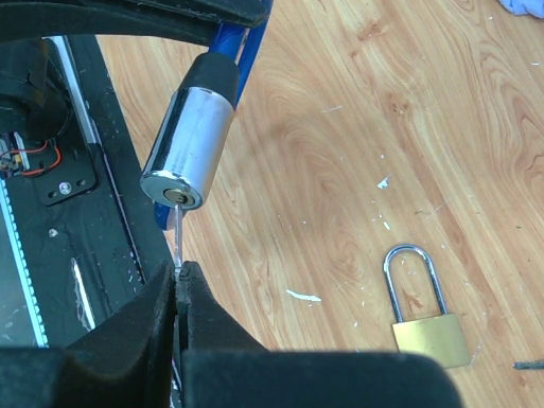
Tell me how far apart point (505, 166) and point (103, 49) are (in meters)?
0.448

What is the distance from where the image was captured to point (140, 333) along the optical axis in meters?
0.084

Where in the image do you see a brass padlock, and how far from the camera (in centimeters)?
(427, 326), 43.5 centimeters

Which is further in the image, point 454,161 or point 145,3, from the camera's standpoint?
point 454,161

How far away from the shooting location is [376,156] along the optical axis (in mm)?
484

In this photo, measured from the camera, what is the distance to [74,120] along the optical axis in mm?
491

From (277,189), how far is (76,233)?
0.726 ft

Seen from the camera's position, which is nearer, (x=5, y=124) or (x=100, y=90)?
(x=5, y=124)

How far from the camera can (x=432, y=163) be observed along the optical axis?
0.482 m

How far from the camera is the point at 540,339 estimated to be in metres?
0.447

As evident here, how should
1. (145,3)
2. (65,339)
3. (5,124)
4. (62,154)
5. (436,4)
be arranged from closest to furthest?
(145,3)
(5,124)
(65,339)
(62,154)
(436,4)

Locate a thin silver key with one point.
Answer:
(177, 237)

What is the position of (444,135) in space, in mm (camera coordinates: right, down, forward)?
(169, -68, 488)

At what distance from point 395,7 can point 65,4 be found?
0.433 m

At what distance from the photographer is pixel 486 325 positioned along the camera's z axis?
0.450 metres

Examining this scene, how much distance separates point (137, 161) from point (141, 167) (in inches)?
0.53

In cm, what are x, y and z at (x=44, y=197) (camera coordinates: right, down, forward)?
(-25.3, -0.7, 47.5)

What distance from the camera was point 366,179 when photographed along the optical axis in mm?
480

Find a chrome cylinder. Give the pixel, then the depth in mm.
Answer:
[189, 152], 154 mm

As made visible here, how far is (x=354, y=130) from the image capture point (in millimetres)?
490
